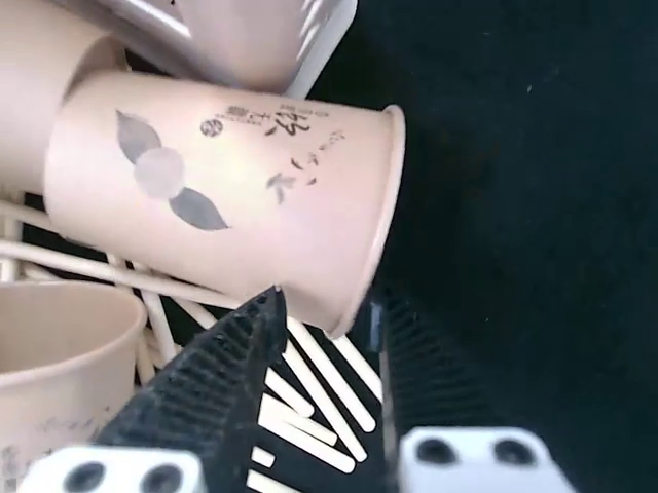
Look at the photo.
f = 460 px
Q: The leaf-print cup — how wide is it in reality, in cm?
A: 6 cm
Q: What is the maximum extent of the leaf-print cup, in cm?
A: 10 cm
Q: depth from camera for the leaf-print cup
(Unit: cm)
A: 13 cm
